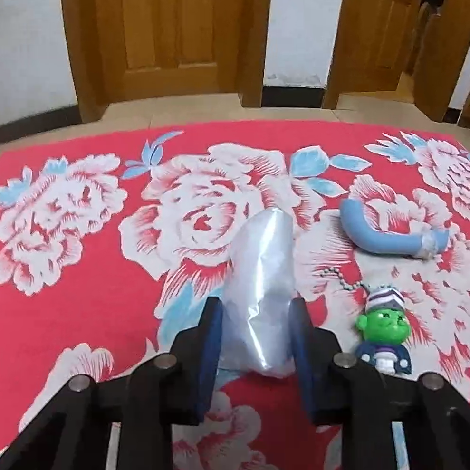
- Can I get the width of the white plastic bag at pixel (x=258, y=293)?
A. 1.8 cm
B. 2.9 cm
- B
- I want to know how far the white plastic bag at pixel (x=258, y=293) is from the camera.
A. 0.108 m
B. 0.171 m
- A
